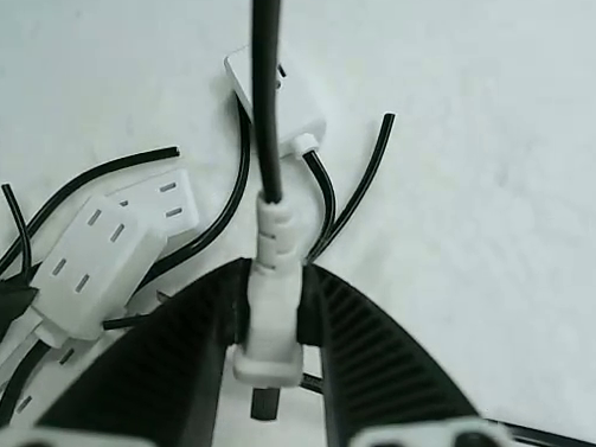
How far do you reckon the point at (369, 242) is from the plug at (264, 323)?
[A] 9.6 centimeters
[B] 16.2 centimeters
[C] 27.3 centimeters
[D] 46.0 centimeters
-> [A] 9.6 centimeters
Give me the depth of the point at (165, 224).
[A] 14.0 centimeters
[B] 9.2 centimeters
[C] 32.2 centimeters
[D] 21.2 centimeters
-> [D] 21.2 centimeters
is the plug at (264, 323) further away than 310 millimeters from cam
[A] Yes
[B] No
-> [B] No
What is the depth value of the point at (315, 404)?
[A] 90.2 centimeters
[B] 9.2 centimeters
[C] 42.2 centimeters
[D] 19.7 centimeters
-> [D] 19.7 centimeters
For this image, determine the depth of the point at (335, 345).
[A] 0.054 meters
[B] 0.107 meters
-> [B] 0.107 meters
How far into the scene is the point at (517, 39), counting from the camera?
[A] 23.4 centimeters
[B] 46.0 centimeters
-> [A] 23.4 centimeters
